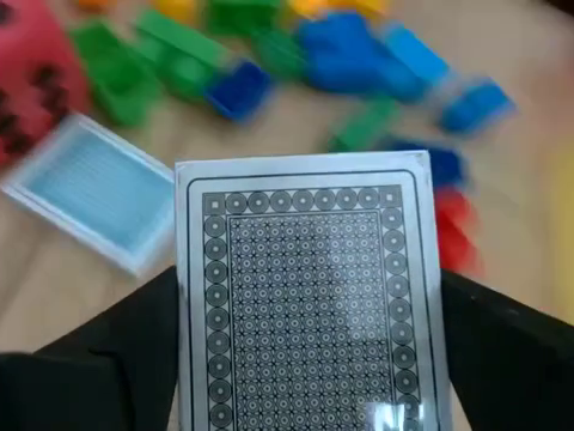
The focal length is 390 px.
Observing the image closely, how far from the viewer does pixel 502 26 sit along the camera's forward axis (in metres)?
0.420

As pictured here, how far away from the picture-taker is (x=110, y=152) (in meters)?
0.243

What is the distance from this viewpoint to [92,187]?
23.2 centimetres

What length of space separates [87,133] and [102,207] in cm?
5.2

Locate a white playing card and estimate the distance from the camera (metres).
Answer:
(305, 298), 0.095 metres

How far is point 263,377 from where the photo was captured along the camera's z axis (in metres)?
0.092

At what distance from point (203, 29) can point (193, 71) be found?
55 millimetres

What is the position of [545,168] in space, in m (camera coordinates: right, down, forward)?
(0.229, -0.042, 0.349)

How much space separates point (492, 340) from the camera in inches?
3.04

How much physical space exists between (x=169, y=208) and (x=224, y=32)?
0.484 ft

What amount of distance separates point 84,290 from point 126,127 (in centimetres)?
10.8

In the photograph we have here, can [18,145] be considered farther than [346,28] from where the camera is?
No

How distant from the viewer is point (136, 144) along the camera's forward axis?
0.251 metres

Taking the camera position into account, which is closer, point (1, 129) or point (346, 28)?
point (1, 129)

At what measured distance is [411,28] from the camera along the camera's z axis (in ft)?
1.232

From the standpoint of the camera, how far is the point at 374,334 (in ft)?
0.307

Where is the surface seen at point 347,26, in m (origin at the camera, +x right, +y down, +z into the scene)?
(0.046, -0.143, 0.295)

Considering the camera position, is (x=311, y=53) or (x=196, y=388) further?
(x=311, y=53)
